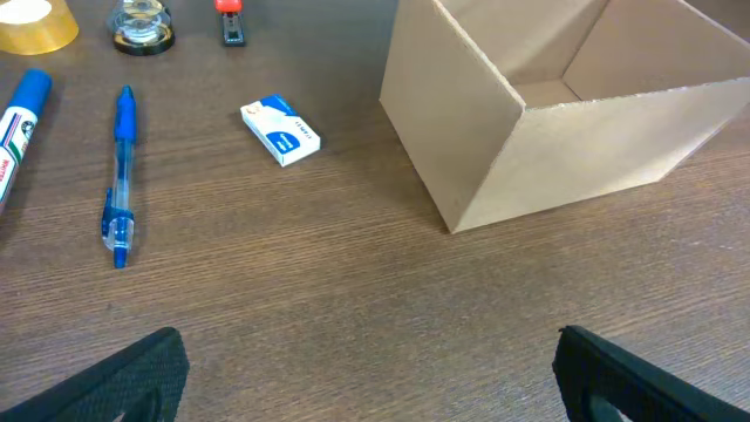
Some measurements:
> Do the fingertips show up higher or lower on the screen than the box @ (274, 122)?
In the photo, the fingertips appear lower than the box @ (274, 122).
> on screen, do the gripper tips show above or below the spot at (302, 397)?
In the image, the gripper tips are above the spot at (302, 397).
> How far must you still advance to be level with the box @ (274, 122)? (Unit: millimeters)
About 186 millimeters along the axis.
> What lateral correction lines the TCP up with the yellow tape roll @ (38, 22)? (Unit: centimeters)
I'd say 24.6 centimeters left.
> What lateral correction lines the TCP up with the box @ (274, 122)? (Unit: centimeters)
Maybe 6.8 centimeters left.
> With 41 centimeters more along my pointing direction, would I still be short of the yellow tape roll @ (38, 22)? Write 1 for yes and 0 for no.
0
